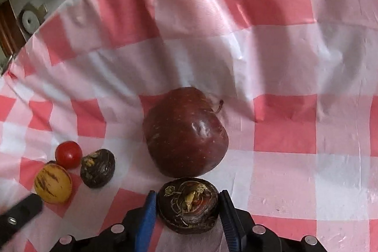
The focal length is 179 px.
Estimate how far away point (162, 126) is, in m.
0.113
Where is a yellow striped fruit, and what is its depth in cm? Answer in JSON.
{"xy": [53, 183], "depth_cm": 13.6}
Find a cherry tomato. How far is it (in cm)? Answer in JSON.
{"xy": [69, 154], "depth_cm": 17.3}
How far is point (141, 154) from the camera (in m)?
0.179
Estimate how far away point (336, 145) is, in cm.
11.2
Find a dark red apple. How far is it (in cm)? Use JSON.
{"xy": [185, 133], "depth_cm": 10.9}
